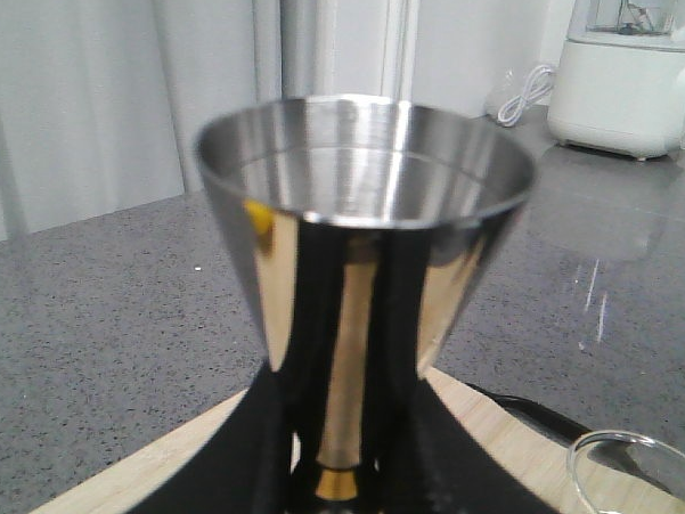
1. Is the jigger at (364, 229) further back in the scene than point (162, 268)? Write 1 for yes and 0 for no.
0
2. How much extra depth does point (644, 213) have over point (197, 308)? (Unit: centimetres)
23.4
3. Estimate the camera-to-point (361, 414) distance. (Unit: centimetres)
7.8
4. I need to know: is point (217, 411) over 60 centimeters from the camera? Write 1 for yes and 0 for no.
0
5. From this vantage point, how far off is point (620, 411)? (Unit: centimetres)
34.3
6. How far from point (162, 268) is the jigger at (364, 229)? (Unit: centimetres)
45.0
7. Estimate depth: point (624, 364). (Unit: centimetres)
38.8
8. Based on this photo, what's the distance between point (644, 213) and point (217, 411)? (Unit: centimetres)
56.4
